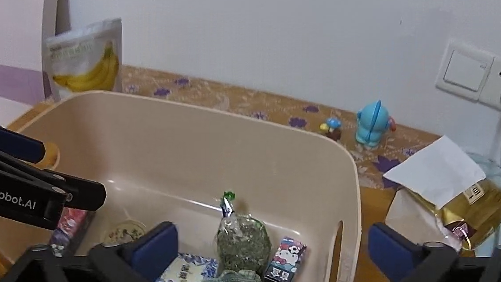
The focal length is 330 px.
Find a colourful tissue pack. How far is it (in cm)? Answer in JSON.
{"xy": [284, 265], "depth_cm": 28.5}
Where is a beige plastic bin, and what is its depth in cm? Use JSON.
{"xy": [165, 159], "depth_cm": 33.9}
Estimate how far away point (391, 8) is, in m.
0.477
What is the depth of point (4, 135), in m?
0.183
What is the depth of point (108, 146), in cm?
34.5
